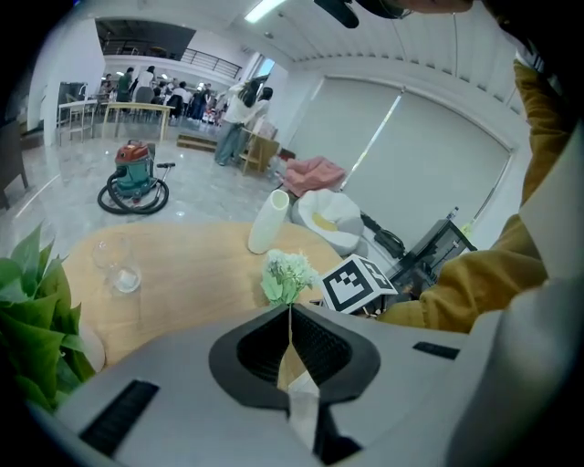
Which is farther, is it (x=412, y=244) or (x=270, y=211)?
(x=412, y=244)

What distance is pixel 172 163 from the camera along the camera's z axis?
4.594 feet

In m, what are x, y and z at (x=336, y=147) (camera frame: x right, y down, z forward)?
(0.786, -1.551, 2.133)

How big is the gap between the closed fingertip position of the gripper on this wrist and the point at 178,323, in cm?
27.6

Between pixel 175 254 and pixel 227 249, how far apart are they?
148mm

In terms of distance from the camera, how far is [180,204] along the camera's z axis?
103.9cm

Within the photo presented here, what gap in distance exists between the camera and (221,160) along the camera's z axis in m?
2.12

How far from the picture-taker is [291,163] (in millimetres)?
1993

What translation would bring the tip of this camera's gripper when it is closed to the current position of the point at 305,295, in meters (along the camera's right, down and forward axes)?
(0.034, 0.132, 0.295)

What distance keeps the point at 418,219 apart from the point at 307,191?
5.111ft

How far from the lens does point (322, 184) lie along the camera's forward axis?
1876mm

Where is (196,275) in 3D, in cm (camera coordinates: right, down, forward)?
(-23.1, 9.9, 29.1)

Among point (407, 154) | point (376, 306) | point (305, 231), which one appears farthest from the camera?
point (407, 154)

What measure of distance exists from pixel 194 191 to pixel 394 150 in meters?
2.64

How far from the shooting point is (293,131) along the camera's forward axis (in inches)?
106.99

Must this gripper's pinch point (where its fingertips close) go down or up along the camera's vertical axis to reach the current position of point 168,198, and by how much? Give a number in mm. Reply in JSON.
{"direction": "up", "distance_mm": 394}

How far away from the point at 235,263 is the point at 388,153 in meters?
2.36

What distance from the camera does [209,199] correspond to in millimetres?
1303

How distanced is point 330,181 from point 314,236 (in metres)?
1.54

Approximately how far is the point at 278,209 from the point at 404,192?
203.5cm

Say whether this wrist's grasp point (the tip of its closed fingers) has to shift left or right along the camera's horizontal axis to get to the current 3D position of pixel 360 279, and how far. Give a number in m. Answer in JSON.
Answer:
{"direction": "right", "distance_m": 0.077}

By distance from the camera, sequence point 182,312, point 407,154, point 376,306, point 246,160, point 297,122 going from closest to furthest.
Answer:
point 376,306 → point 182,312 → point 407,154 → point 246,160 → point 297,122

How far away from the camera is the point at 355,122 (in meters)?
1.82

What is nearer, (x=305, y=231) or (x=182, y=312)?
(x=182, y=312)

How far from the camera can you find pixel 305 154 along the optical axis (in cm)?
260.2

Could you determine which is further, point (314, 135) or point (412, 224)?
point (314, 135)

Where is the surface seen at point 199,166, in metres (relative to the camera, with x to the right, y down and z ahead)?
(-1.402, -1.050, 1.752)
